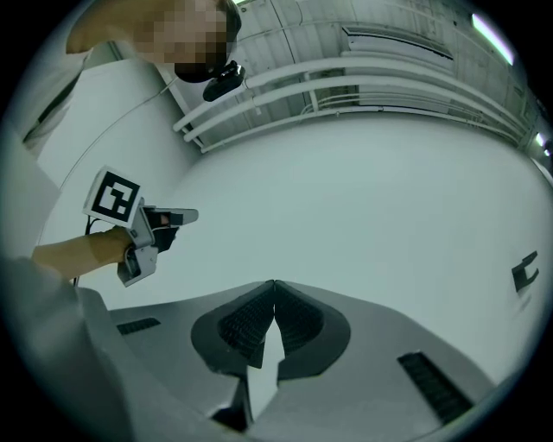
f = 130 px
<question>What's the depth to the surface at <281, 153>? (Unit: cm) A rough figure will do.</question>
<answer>81 centimeters</answer>
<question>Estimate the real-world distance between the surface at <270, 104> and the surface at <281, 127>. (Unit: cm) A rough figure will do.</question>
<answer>40 centimeters</answer>
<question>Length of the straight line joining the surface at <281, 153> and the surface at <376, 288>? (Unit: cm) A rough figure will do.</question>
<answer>86 centimeters</answer>
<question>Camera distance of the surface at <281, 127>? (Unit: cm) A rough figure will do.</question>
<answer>109 centimeters</answer>
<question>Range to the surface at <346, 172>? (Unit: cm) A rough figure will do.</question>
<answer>53 centimeters</answer>
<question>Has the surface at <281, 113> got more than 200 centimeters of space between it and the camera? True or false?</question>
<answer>false</answer>
